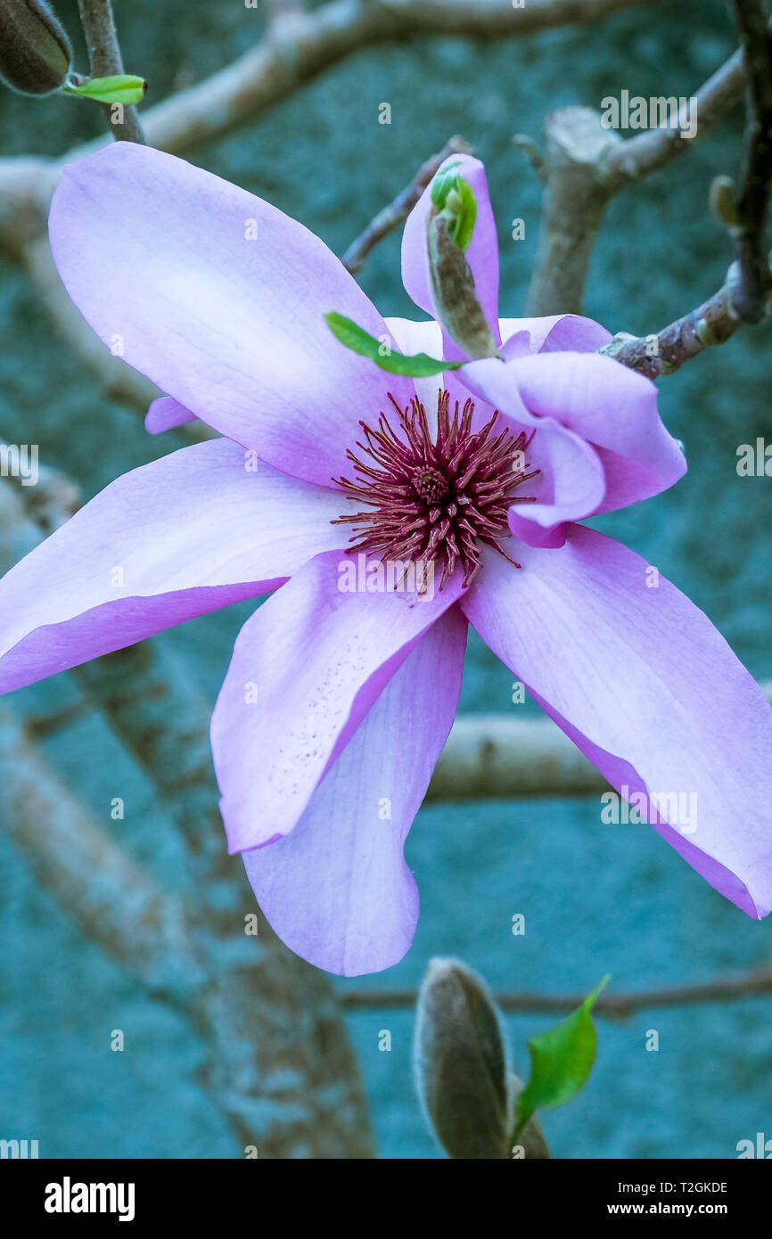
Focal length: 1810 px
the pink petal at <365, 823> observed depth: 25 centimetres.
the flower center depth: 26 centimetres.
the pink petal at <365, 823> ↔ the flower center at <436, 487> distance: 5 centimetres.
camera range to the green leaf tip at <559, 1062>: 28 centimetres.
measured depth of the hairy bud sheath at <461, 1063>: 29 centimetres.
Euclidean the green leaf tip at <559, 1062>–the hairy bud sheath at <461, 1063>: 2 centimetres.
